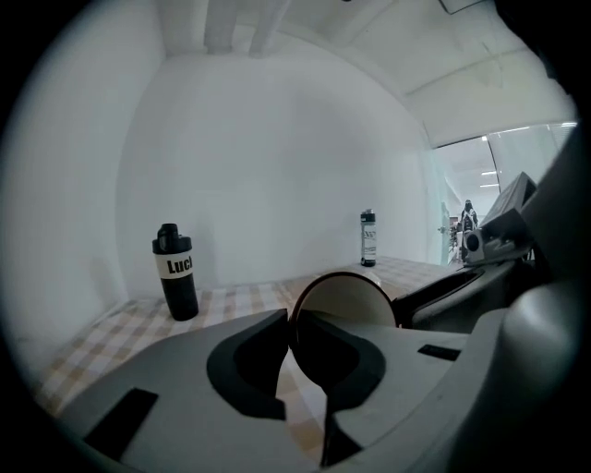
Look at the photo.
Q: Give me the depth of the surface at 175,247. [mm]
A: 230mm
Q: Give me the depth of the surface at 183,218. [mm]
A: 365mm
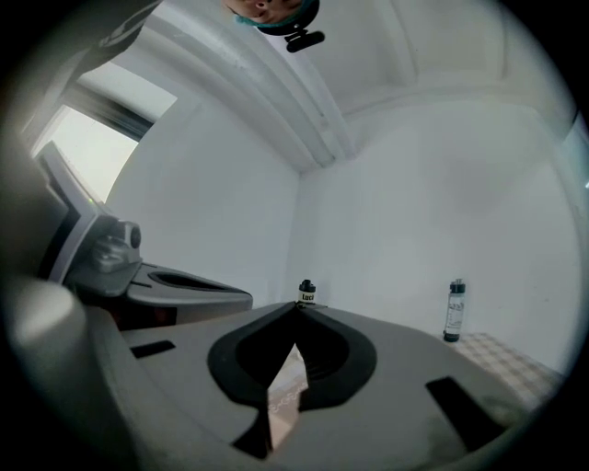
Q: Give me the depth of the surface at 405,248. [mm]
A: 570mm
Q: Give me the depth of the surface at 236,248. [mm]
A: 742mm
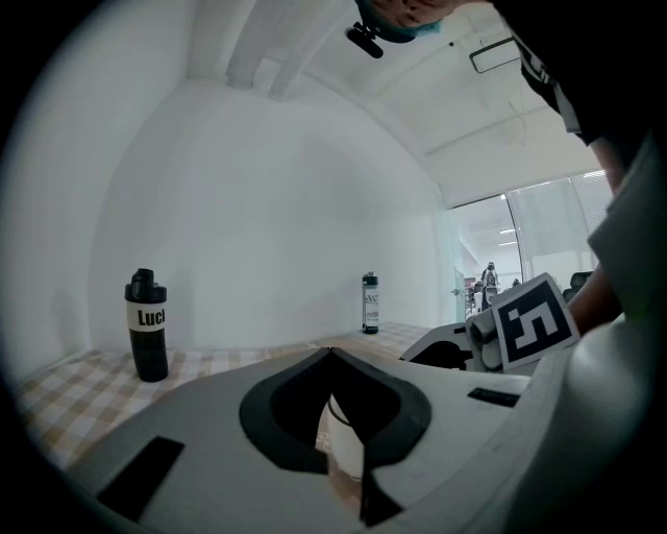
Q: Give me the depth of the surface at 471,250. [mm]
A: 2756mm
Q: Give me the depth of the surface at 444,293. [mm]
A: 1461mm
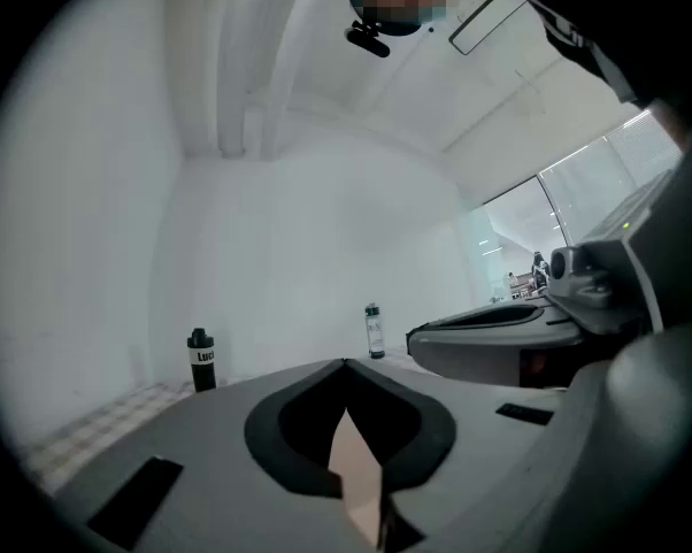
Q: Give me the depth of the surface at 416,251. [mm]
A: 1169mm
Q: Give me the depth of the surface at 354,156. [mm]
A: 1157mm
